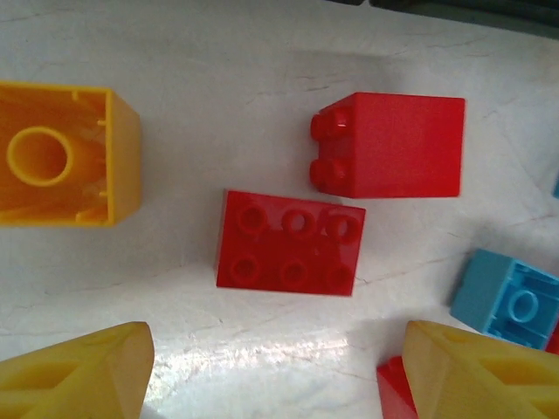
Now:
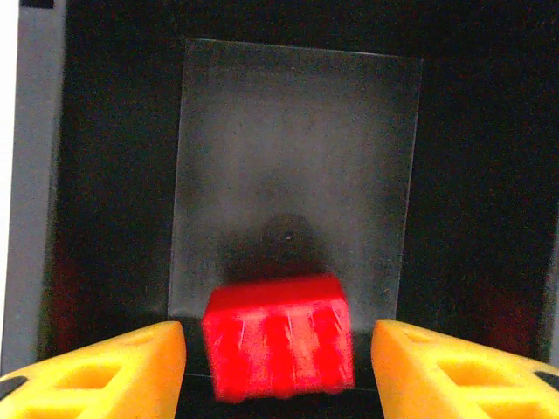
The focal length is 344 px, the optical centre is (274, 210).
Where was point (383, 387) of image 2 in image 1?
on the gripper
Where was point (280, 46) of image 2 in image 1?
out of view
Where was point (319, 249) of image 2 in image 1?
out of view
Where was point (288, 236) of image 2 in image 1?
out of view
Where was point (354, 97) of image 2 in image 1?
out of view
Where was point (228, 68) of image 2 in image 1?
out of view
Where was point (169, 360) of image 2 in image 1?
on the gripper
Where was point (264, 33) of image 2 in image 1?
out of view
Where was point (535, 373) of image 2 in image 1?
on the gripper
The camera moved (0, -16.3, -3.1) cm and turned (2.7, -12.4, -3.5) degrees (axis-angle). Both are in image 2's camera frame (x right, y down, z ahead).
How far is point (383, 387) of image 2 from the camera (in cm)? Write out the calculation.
Match in image 1: it moves with the camera, so can't triangulate
Depth: about 8.6 cm
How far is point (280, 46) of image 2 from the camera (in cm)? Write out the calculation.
Match in image 1: out of view, so can't triangulate
Depth: about 13.8 cm
